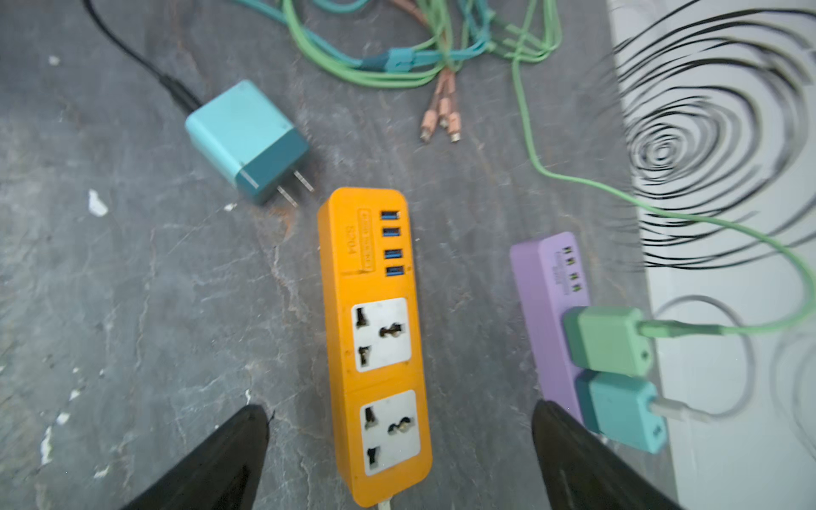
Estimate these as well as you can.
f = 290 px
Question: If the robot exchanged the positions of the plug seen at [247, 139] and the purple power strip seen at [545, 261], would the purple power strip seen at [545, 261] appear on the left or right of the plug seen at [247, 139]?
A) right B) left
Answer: B)

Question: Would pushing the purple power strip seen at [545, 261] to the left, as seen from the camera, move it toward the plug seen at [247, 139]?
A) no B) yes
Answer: B)

